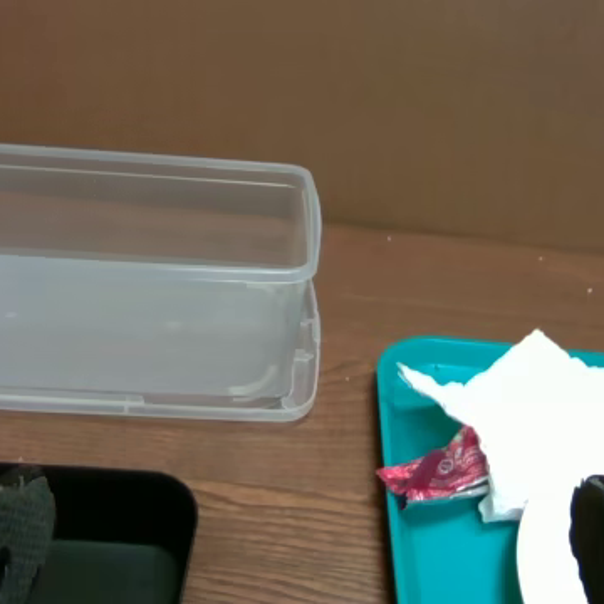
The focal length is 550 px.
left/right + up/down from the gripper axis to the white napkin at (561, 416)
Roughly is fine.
It's 15 cm to the right and 14 cm down in the gripper's frame.

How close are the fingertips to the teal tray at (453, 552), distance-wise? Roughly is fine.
Estimated at 21 cm.

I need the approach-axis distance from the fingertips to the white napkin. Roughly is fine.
Around 20 cm forward.

